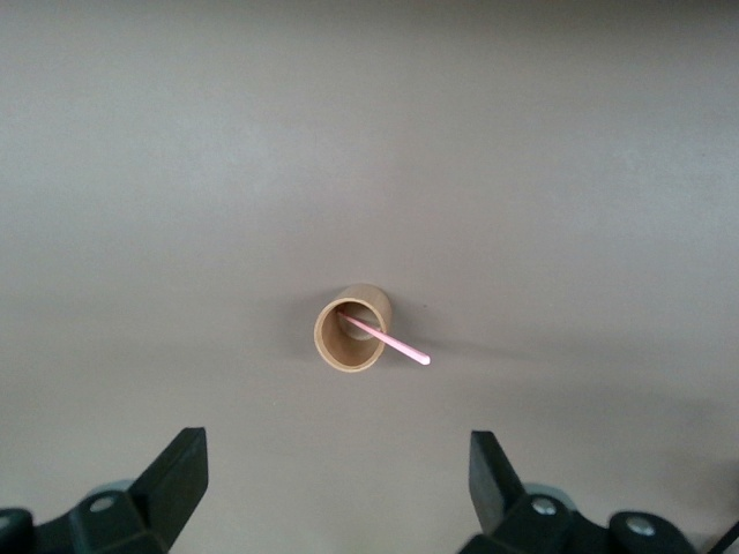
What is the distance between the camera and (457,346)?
0.61 metres

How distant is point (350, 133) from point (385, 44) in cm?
11.7

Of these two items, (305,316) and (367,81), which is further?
(305,316)

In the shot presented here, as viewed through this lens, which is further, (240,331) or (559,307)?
(240,331)

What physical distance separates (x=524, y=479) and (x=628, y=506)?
14.9 cm

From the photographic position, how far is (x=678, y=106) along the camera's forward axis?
1.784 feet

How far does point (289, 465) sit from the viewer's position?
2.151ft

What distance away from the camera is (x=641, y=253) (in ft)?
1.88

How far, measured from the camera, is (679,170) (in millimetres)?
554

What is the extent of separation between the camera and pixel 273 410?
64.5cm

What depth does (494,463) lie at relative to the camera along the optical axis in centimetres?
12.5

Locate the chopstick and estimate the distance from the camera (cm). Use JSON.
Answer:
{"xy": [393, 341], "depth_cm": 46.0}

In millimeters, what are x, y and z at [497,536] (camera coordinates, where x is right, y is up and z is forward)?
(25, -53, 90)

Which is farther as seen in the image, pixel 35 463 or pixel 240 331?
pixel 35 463

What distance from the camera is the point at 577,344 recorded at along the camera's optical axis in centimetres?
59.5

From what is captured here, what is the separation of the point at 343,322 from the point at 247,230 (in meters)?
0.18

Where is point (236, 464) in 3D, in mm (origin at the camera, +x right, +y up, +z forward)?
(-203, -277, 662)

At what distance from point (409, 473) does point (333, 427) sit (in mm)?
129

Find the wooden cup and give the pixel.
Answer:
[350,329]
